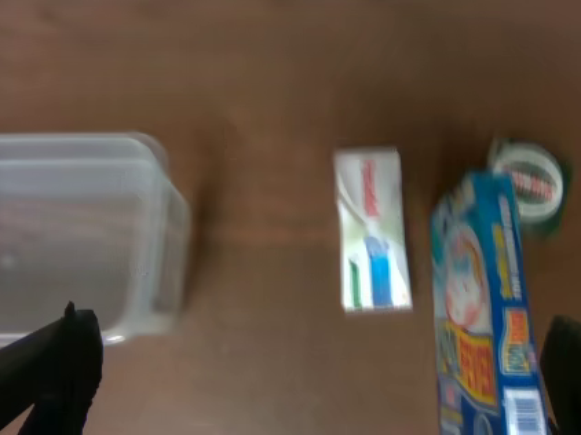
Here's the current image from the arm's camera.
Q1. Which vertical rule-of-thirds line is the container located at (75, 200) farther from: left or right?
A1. right

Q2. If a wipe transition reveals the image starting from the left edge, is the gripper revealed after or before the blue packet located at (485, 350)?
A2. before

